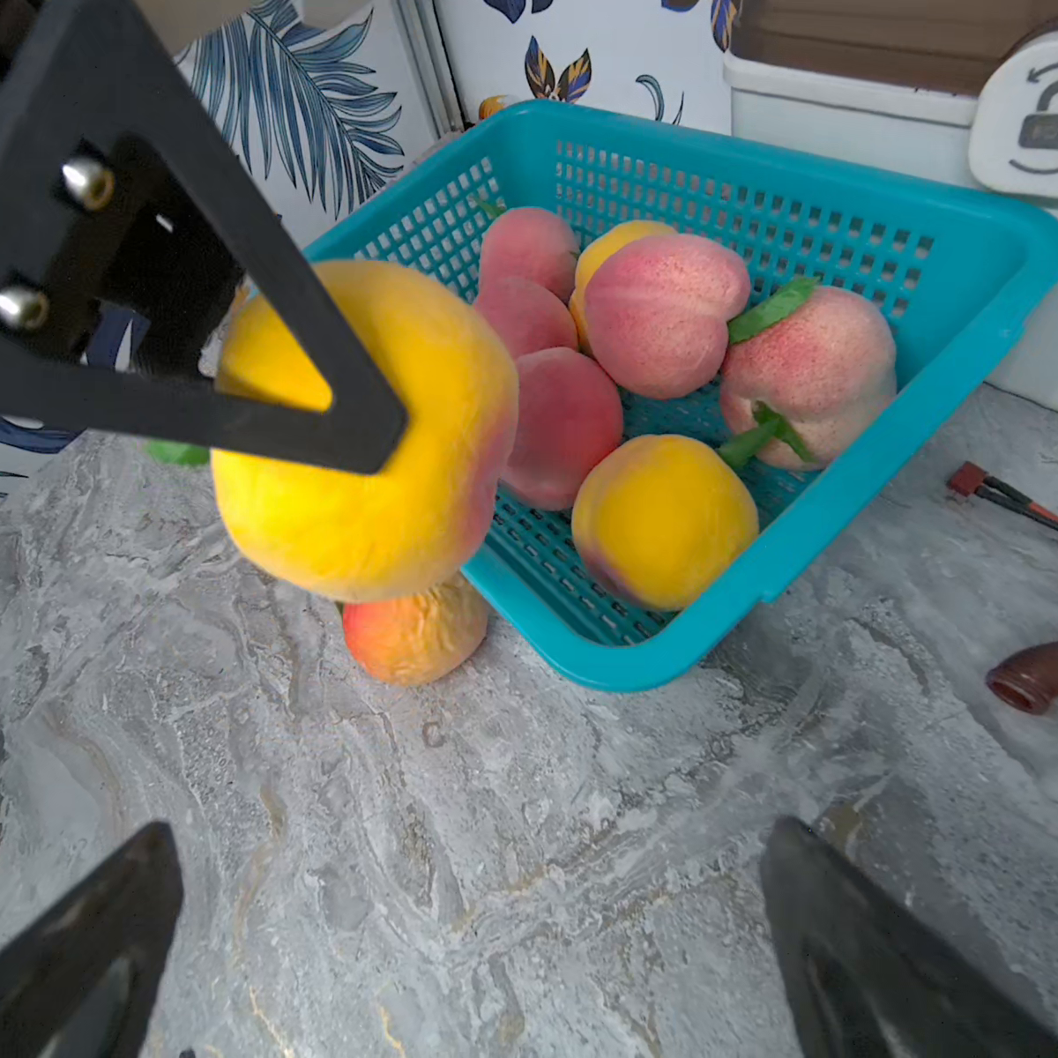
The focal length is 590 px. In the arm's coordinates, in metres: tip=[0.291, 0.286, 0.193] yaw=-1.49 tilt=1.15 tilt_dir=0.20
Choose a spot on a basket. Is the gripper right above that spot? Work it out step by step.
Basket: pixel (953, 255)
Where the gripper would land: (598, 954)
Gap right in the image ~ 0.191 m
Gap up in the image ~ 0.225 m
Image right, in the arm's axes = (cos(yaw), sin(yaw)) = (cos(-1.49), sin(-1.49)) = (0.081, -0.997)
Image up, in the arm's axes = (-sin(yaw), cos(yaw)) = (0.997, 0.081)
Move = gap right * image right + gap up * image up = 0.191 * (0.081, -0.997) + 0.225 * (0.997, 0.081) = (0.240, -0.172) m
Target = tip + move = (0.291, 0.286) + (0.240, -0.172) = (0.531, 0.114) m
Length of the move = sqrt(0.240**2 + (-0.172)**2) = 0.295 m
Lined up (within 0.02 m)? 0.295 >= 0.02, so no
